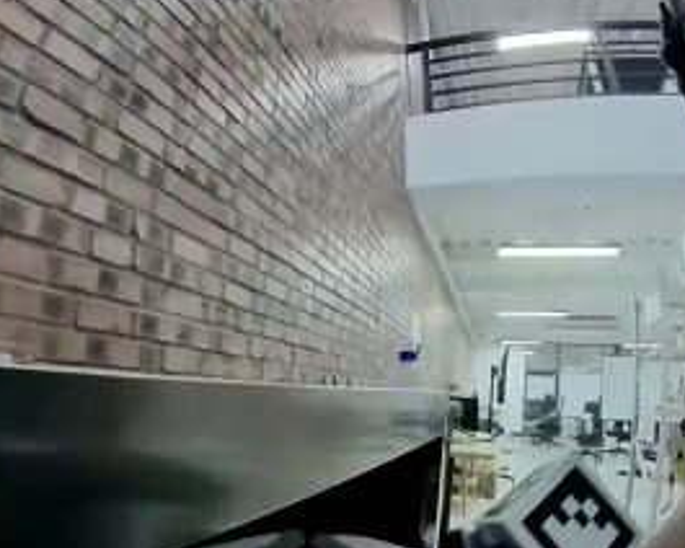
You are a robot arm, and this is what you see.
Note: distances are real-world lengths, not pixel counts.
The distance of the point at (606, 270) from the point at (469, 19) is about 3.12 metres.
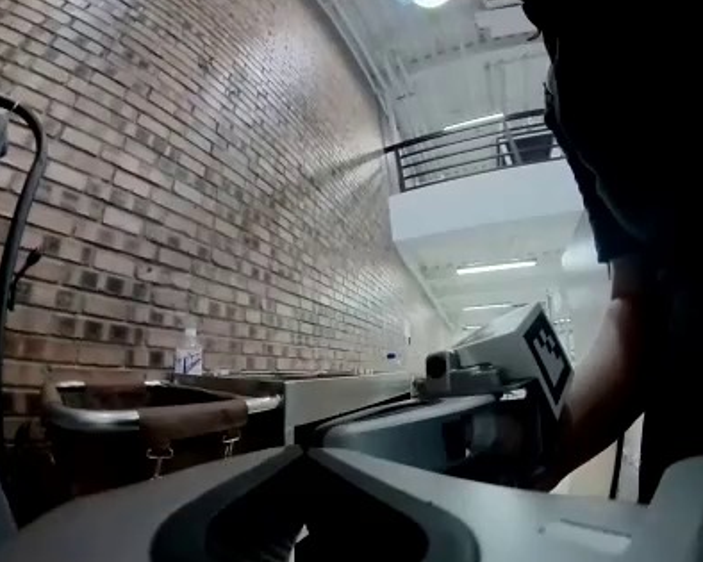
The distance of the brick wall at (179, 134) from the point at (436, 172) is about 3.34 metres.
